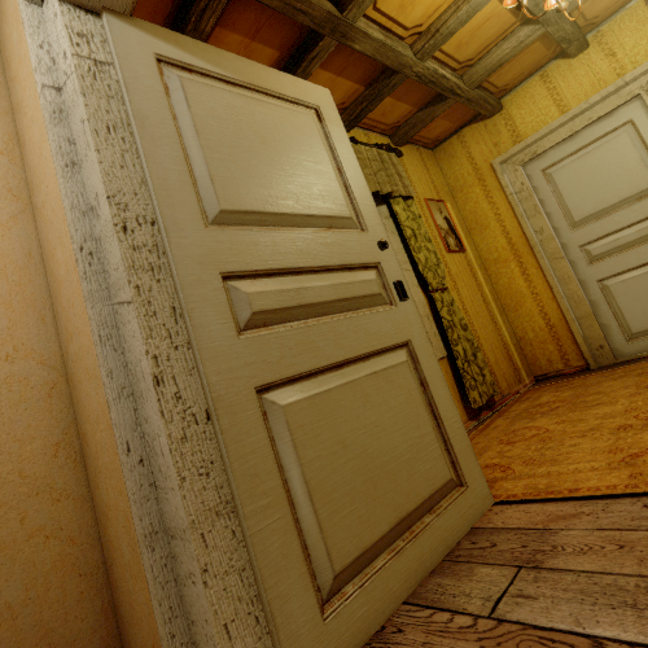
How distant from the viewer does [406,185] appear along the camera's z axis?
378 cm

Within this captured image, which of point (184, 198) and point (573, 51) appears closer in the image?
point (184, 198)

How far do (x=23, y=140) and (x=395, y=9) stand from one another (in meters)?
2.46

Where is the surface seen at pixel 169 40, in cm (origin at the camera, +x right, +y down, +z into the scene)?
(-57, -105, 144)

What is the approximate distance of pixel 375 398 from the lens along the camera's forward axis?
1.54m

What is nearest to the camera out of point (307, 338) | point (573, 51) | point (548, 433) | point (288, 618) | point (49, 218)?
point (288, 618)

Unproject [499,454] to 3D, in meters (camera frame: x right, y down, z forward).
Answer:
(1.00, 0.74, 2.47)

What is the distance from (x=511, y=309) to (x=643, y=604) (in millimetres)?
3883

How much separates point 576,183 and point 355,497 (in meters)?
4.06

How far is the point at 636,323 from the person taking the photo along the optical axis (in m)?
3.90

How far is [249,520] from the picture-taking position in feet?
3.56

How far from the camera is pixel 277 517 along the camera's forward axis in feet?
3.74

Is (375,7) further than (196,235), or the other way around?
(375,7)

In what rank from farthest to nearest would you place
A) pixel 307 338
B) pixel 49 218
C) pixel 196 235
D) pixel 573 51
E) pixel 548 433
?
1. pixel 573 51
2. pixel 548 433
3. pixel 49 218
4. pixel 307 338
5. pixel 196 235

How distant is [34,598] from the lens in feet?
4.67

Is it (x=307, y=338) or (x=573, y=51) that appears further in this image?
(x=573, y=51)

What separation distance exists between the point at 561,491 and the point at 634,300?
3.02 meters

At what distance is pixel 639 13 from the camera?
136 inches

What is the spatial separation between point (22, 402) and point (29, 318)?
334mm

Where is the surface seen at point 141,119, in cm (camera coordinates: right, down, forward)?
(-58, -65, 125)

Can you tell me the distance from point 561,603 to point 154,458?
111 cm

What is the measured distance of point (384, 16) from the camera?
2.72 m

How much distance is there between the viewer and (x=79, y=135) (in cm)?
122
